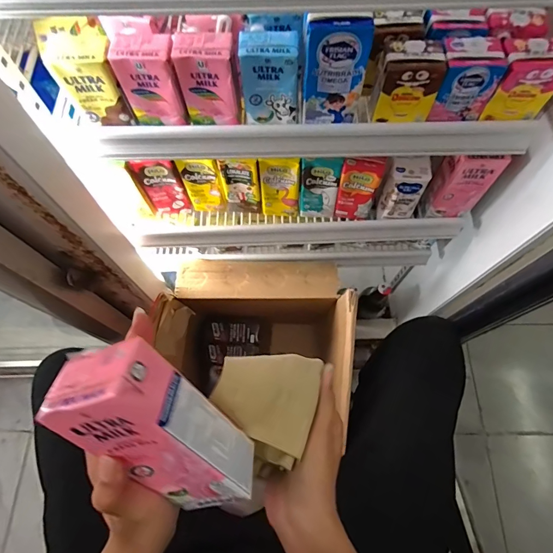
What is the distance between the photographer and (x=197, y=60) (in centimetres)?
31.2

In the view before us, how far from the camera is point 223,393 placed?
0.26 m

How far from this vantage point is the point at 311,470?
0.28 m

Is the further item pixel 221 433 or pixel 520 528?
pixel 520 528

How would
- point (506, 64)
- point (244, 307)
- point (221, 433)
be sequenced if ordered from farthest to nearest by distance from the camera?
point (244, 307)
point (506, 64)
point (221, 433)

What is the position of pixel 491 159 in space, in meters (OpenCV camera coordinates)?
(0.247, -0.135, 0.428)

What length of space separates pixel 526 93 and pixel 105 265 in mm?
488

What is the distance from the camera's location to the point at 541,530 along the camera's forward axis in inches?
42.62

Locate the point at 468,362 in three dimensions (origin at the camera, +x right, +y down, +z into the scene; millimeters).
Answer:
(570, 254, 1110)

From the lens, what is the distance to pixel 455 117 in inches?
14.62

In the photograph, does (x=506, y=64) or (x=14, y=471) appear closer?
(x=506, y=64)

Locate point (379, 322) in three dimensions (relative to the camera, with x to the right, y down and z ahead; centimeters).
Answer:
(26.8, 12.1, 97.9)

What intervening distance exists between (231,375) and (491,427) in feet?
3.60

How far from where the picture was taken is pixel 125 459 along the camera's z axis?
22.3cm

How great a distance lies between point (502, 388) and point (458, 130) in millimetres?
959

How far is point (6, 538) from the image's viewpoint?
0.97 meters

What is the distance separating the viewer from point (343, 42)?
0.30m

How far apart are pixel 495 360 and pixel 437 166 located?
0.83m

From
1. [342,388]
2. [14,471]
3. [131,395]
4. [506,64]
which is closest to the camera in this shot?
[131,395]

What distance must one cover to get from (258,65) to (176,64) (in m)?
0.07

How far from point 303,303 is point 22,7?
0.63 m

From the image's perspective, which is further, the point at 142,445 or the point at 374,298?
the point at 374,298

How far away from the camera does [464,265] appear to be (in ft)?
1.90
